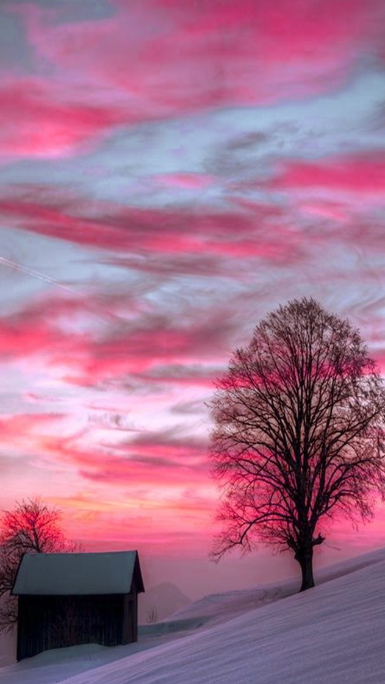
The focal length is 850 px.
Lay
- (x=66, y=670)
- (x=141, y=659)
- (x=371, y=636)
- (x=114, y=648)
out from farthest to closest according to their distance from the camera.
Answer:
(x=114, y=648), (x=66, y=670), (x=141, y=659), (x=371, y=636)

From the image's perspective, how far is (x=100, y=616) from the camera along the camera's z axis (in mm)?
38334

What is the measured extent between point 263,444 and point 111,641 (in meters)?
15.8

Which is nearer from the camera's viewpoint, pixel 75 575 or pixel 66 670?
pixel 66 670

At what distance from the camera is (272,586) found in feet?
158

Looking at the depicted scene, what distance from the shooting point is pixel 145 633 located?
44.2 metres

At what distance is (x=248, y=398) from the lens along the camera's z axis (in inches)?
1075

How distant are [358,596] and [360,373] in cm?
1683

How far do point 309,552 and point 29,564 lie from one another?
18.3m

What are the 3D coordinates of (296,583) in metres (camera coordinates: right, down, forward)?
(5.48, 12.70, 44.00)

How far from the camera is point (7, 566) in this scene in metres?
53.0

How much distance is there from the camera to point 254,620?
41.6ft

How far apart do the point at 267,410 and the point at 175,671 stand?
17.9 meters

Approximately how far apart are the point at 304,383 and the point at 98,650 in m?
15.9

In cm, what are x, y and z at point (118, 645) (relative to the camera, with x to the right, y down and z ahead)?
(-329, 1353, 3735)

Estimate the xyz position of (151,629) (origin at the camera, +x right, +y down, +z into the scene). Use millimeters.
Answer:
(-2238, 15528, 45245)

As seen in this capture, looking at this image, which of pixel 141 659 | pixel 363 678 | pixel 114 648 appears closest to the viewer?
pixel 363 678

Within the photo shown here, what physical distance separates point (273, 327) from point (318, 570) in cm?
2562

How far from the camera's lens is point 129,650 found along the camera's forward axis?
32.3 metres

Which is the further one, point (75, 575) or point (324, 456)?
point (75, 575)

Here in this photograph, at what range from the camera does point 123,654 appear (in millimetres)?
31216

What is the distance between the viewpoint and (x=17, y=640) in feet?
126

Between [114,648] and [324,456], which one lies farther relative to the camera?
[114,648]
